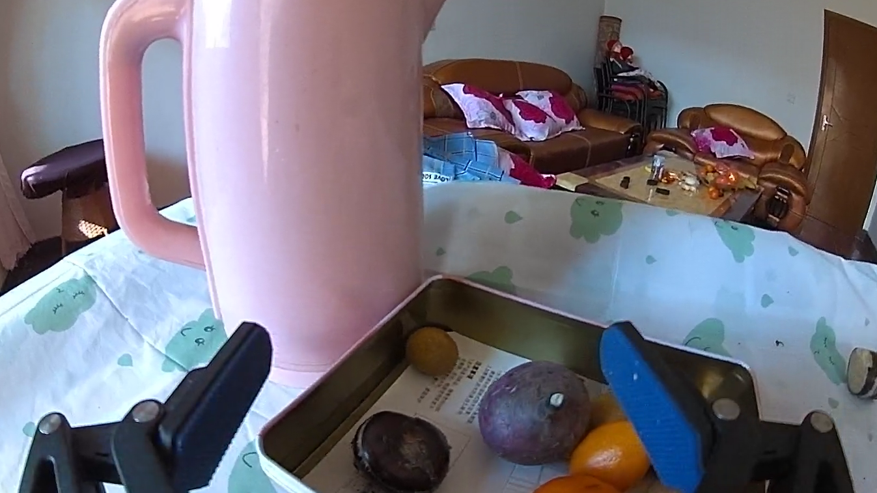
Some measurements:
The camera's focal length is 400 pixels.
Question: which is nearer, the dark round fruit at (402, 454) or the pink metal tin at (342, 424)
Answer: the dark round fruit

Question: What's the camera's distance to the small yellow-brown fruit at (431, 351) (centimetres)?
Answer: 20.9 centimetres

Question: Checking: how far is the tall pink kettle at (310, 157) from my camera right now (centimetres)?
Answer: 16.5 centimetres

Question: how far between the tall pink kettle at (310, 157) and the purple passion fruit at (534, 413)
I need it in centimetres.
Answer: 14.4 centimetres

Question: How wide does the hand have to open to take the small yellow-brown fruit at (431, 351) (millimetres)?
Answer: 30 millimetres

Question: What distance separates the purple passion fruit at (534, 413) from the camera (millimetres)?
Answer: 148 millimetres

